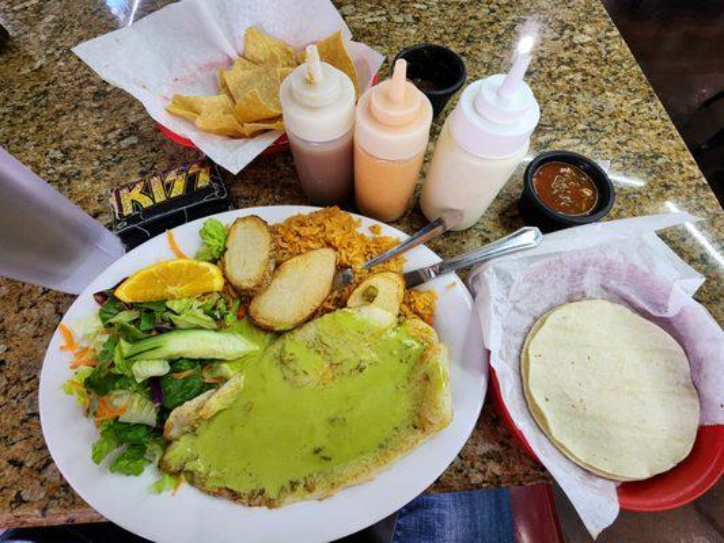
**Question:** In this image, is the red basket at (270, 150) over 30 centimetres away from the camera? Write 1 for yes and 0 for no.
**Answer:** 1

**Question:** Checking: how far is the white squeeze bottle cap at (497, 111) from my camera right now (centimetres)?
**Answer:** 39.0 centimetres

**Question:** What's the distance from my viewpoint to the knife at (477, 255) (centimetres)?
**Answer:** 44.5 centimetres

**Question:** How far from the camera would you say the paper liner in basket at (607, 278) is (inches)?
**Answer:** 18.2 inches

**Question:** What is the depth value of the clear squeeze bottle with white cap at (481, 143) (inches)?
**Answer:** 16.0 inches

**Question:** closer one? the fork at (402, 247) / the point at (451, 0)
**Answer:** the fork at (402, 247)

